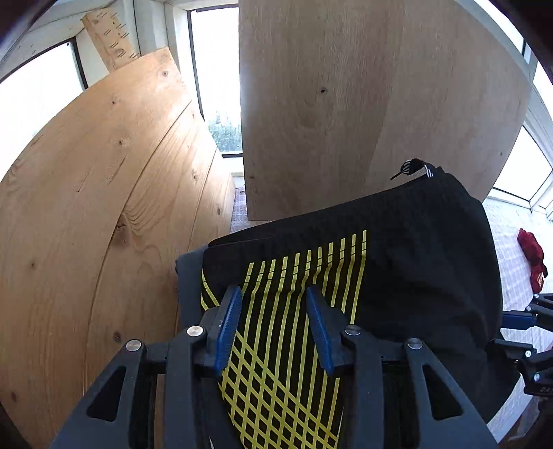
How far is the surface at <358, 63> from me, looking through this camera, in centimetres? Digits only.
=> 13.7
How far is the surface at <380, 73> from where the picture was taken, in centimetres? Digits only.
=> 14.1
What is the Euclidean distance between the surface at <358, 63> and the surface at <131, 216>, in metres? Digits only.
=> 0.238
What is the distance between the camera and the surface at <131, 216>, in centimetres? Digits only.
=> 13.5
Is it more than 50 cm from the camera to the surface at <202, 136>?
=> no
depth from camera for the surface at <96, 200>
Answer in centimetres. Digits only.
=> 10.3
